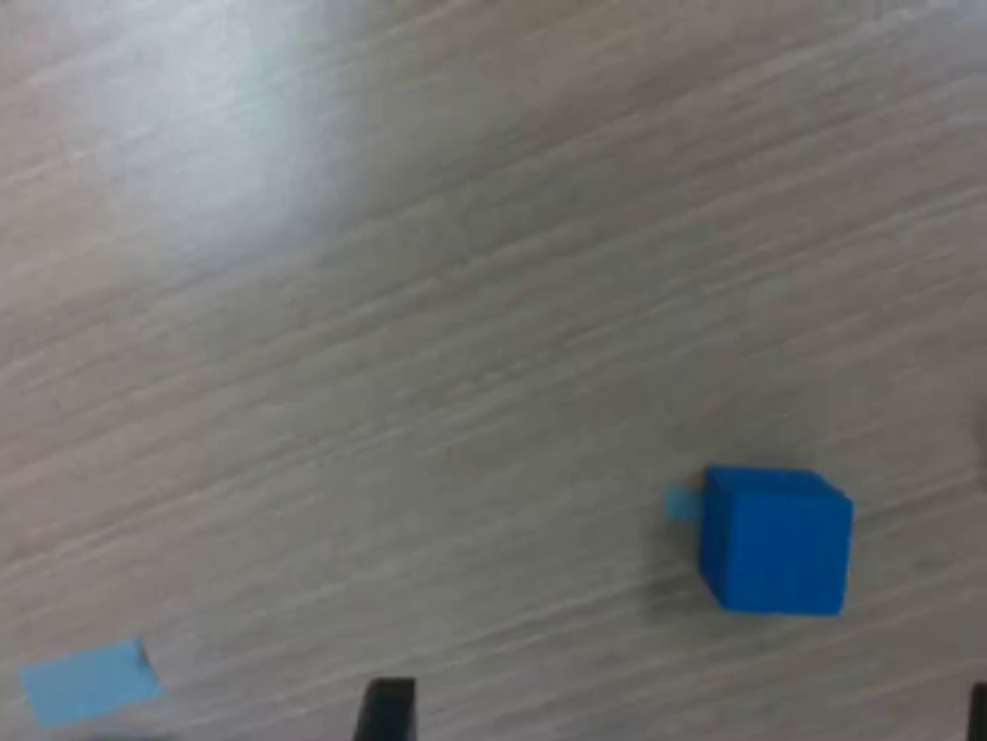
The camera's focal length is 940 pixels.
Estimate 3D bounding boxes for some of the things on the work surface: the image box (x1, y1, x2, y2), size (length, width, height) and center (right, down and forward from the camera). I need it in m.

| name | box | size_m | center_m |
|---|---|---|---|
| blue cube | [699, 466, 853, 616] | [0.026, 0.026, 0.028] | [0.060, 0.035, 0.209] |

